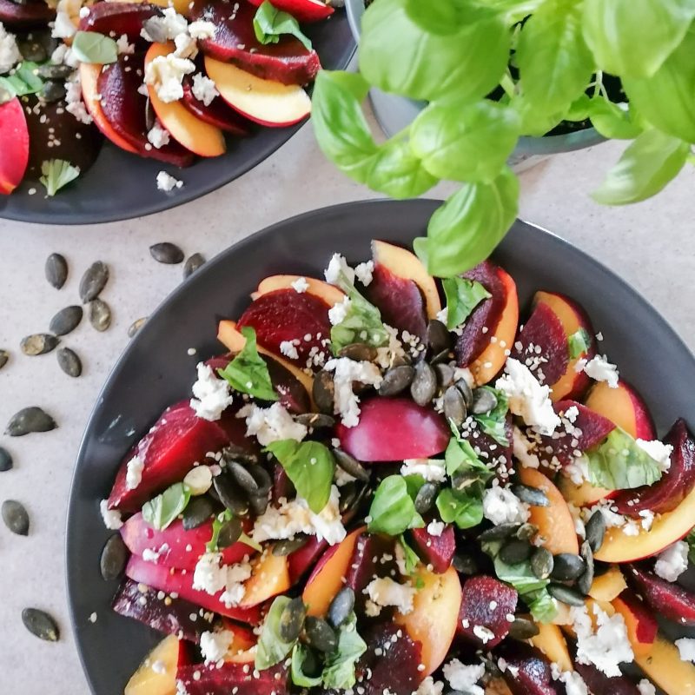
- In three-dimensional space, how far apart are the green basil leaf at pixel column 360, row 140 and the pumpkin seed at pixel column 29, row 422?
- The distance is about 22.2 cm.
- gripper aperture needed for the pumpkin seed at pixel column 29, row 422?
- About 1.0 cm across.
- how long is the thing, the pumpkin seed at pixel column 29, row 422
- 1.9 cm end to end.
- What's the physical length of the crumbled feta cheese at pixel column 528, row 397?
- 3.0 cm.
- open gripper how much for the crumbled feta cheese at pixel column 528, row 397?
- Probably around 1.6 cm.
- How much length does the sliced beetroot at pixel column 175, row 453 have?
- Around 5.5 cm long.
